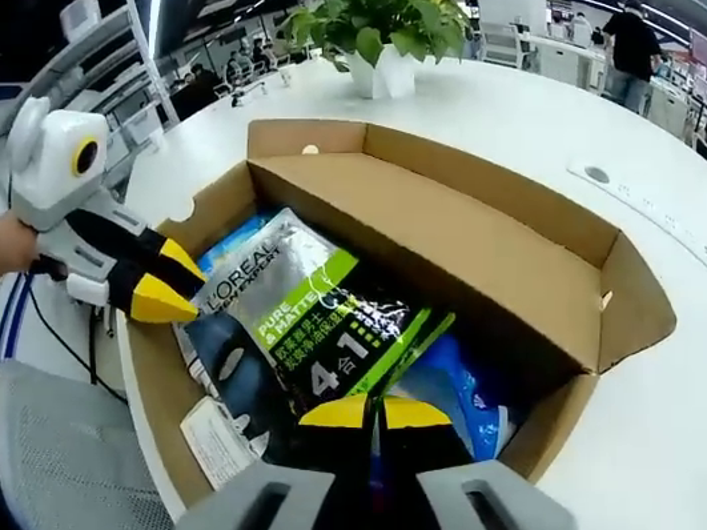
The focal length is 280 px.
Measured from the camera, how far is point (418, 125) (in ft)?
1.329

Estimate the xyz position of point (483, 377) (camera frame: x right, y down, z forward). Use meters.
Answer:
(0.062, 0.054, 0.117)

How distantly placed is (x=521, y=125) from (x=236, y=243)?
1.486ft

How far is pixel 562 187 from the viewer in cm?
25.4

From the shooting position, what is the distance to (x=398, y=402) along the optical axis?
3.74 inches

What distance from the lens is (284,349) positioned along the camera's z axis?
0.459 ft

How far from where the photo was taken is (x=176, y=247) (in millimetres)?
187

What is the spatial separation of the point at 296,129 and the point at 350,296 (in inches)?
7.96

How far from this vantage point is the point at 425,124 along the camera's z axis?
40.5 centimetres

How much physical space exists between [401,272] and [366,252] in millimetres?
26

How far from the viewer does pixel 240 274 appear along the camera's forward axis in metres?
0.183

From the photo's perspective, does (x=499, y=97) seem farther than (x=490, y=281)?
Yes

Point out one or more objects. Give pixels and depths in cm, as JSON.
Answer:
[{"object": "open shoe box", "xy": [453, 245], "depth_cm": 13.4}, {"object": "silver-green pouch", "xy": [306, 318], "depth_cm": 14.6}]

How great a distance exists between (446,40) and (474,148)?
0.268m

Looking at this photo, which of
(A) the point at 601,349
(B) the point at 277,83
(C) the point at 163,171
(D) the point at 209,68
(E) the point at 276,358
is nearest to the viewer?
(A) the point at 601,349

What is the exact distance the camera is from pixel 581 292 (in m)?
0.121

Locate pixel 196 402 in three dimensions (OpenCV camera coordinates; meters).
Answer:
(-0.109, 0.092, 0.152)

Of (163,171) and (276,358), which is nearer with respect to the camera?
(276,358)
